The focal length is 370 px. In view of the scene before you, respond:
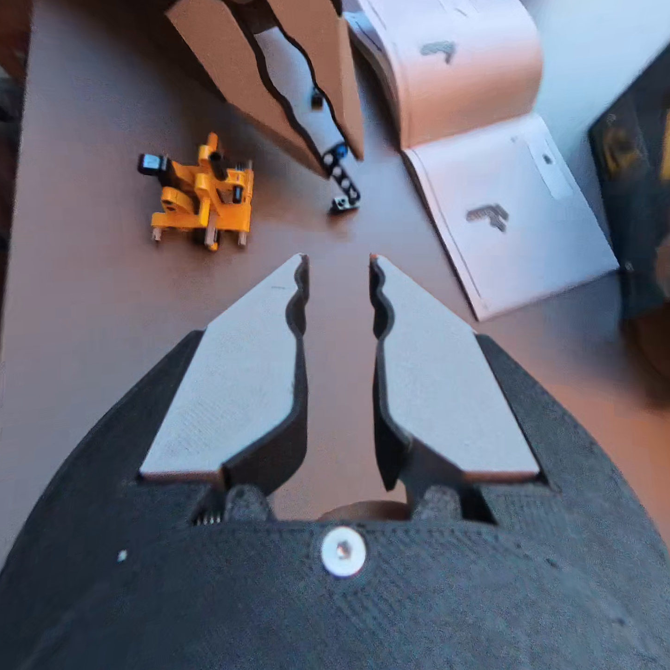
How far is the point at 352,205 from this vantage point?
0.223 meters

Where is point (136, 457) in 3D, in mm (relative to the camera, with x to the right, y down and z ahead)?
(-34, 21, 69)

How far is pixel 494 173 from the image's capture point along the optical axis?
0.763 ft

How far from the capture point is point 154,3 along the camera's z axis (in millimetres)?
149

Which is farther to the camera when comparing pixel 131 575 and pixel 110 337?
pixel 110 337

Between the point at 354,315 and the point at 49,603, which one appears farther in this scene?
the point at 354,315

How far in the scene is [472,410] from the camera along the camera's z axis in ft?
0.251

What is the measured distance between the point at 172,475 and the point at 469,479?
5.0cm

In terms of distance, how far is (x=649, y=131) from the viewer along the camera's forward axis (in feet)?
0.644

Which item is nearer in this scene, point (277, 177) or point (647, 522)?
point (647, 522)

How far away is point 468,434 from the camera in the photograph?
2.84 inches

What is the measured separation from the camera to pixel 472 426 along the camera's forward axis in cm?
7.4

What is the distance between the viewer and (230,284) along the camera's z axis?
215 millimetres

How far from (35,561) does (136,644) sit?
0.073ft

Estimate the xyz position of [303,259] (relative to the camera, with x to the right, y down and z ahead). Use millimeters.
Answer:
(-11, -28, 131)

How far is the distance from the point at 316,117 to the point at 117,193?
0.134 meters

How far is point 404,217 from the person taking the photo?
0.228 metres

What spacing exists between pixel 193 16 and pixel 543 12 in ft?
0.888

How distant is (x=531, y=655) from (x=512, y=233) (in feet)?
0.746

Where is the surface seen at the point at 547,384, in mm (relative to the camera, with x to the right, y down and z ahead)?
(122, 27, 218)

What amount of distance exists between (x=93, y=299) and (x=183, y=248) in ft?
0.182
